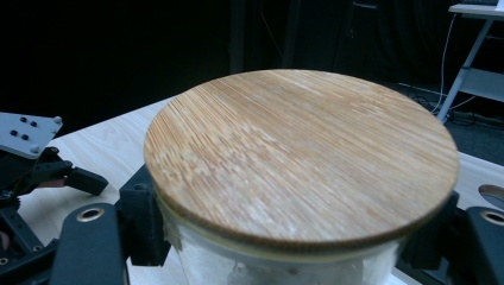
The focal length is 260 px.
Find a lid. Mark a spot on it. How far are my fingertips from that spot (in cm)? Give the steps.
Where the fingertips would meet: at (272, 157), depth ≈ 11.2 cm
Lid: at (297, 160), depth ≈ 7.0 cm
Ahead = object depth - fingertip depth = 7.0 - 11.2 = -4.2 cm
Right of the fingertips ≈ 0.4 cm
Down from the fingertips ≈ -0.1 cm
Total distance = √(ahead² + right² + down²) = √((-4.2)² + 0.4² + (-0.1)²) = 4.2 cm
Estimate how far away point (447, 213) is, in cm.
7.6
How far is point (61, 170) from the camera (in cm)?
27.7
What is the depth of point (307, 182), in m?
0.06
